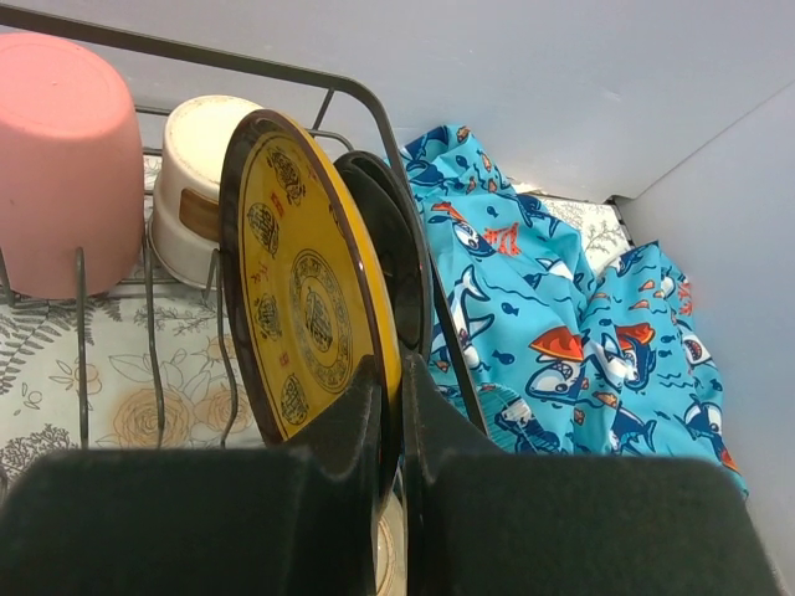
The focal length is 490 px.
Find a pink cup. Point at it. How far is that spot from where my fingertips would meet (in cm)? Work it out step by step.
Where the fingertips would meet: pixel (393, 366), depth ≈ 14.9 cm
Pink cup: pixel (62, 162), depth ≈ 18.1 cm
Forward = object depth - fingertip depth = 18.1 - 14.9 = 3.2 cm
Right of the fingertips ≈ -12.4 cm
Down from the fingertips ≈ -7.2 cm
Distance = √(forward² + right² + down²) = √(3.2² + (-12.4)² + (-7.2)²) = 14.7 cm
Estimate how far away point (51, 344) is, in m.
0.258
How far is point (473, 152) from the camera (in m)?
0.419
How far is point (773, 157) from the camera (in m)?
0.488
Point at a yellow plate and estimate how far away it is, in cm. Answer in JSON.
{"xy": [304, 286], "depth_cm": 18.1}
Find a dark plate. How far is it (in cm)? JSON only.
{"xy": [388, 255], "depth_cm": 21.5}
